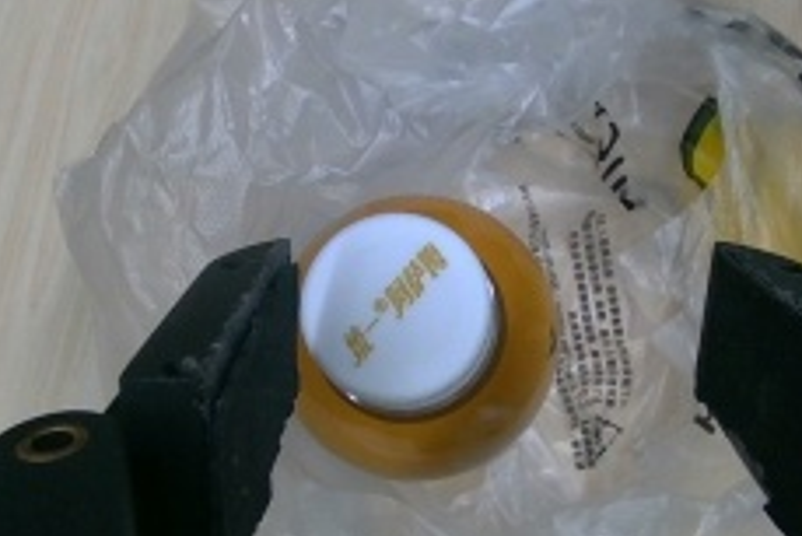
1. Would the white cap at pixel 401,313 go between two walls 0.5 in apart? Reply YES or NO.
NO.
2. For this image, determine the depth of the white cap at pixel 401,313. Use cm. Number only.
11.5
